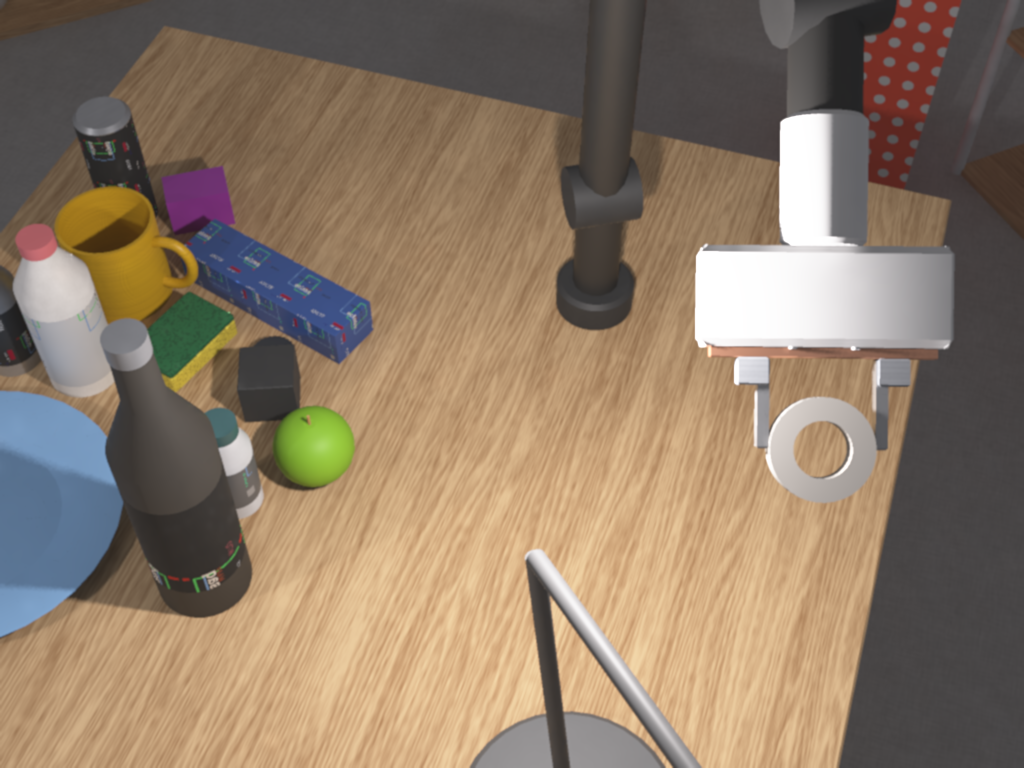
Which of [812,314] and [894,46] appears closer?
[812,314]

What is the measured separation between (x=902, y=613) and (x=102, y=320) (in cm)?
112.7

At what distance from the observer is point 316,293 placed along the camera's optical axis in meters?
1.258

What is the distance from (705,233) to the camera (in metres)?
1.362

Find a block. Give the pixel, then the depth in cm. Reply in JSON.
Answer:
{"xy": [197, 199], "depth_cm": 133.3}

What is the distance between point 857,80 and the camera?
75.2 cm

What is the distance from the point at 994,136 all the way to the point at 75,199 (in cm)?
170.2

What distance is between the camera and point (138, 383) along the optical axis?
90.1 cm

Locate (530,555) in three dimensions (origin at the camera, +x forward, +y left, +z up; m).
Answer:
(0.804, -0.011, -0.100)

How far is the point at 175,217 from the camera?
1.343 m

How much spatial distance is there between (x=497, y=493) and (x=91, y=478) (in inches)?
13.50

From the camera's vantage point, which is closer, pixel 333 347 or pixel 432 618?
pixel 432 618

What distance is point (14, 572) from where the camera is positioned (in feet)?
3.671

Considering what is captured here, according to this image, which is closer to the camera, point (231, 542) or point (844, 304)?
point (844, 304)

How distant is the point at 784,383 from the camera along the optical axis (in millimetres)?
1245

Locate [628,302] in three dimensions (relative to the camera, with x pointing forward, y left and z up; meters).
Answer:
(1.273, -0.107, 0.075)

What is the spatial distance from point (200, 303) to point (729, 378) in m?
0.488

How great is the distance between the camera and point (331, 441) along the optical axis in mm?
1135
